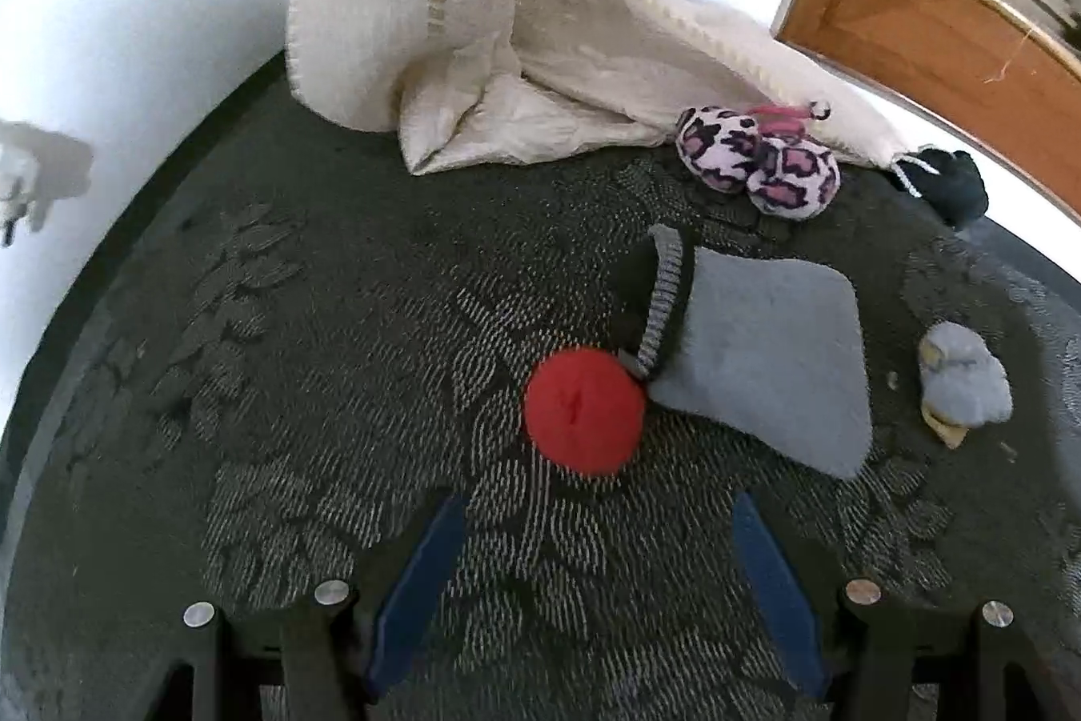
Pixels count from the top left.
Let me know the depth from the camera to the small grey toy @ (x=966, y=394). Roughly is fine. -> 7 inches
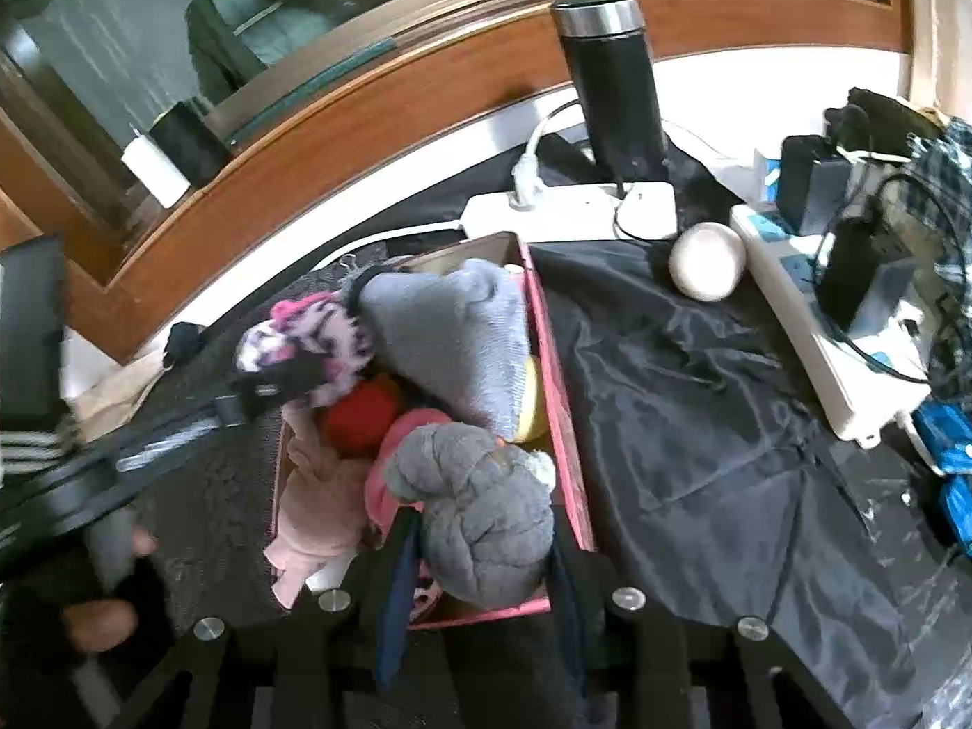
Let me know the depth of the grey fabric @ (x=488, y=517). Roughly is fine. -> 4 inches
